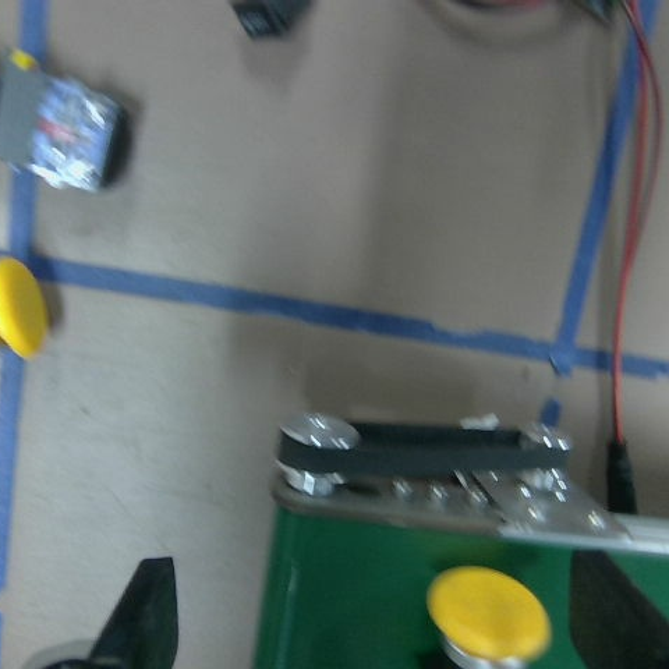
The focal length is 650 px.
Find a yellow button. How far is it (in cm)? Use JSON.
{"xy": [482, 609], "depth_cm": 22.5}
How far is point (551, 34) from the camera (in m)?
0.27
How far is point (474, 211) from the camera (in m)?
0.28
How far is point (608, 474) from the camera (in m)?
0.31
